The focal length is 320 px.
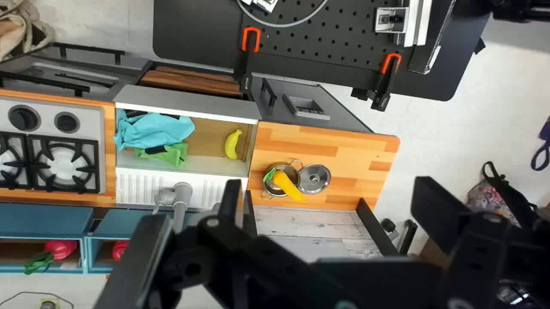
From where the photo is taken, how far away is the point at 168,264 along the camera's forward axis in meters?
0.105

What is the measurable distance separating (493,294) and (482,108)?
5.662 feet

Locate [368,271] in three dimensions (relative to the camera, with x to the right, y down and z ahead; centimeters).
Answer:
(2.7, 3.4, 9.1)

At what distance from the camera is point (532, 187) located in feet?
5.780

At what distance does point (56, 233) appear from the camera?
697 millimetres

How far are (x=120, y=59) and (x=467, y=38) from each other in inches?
44.66

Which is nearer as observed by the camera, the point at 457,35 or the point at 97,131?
the point at 457,35

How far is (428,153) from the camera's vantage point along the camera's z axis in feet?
5.142

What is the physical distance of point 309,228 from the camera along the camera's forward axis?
817 millimetres

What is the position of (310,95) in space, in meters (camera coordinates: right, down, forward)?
(0.131, -0.224, 1.164)

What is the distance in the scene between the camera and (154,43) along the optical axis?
22.97 inches

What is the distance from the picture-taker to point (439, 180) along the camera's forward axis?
1646mm

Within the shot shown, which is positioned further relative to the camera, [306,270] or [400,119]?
[400,119]

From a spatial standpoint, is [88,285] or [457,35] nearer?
[457,35]

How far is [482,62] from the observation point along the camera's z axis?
4.608 ft

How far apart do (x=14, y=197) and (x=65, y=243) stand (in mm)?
210

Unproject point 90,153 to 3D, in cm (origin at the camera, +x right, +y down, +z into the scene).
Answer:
(-44.3, -0.4, 75.4)

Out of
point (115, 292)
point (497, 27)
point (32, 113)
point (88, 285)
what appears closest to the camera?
point (115, 292)

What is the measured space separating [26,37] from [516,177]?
7.607ft

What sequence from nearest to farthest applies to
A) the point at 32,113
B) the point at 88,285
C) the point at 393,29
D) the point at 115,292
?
the point at 115,292 → the point at 393,29 → the point at 32,113 → the point at 88,285

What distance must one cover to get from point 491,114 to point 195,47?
1.509m

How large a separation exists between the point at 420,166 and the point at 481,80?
1.547ft

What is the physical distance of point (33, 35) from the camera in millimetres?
1116
